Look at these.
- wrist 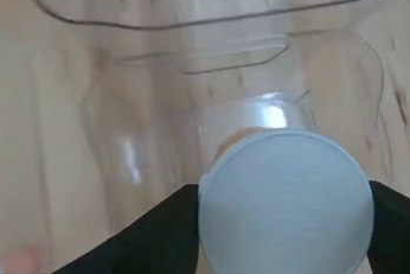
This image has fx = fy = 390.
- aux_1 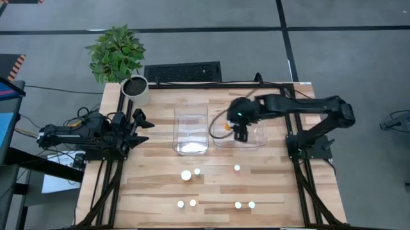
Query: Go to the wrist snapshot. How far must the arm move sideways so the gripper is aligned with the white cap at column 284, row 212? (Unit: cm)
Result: Right 0.3 cm
